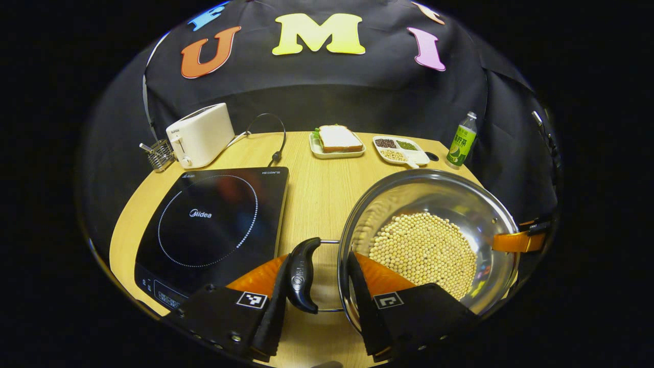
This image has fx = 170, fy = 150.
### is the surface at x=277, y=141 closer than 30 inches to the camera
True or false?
True.

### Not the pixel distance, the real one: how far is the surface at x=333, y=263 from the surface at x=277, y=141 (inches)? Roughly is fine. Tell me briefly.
Roughly 18 inches.

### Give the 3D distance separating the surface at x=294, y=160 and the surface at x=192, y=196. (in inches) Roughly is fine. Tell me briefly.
I'd say 11 inches.

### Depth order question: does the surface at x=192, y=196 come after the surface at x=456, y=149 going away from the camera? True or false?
False.

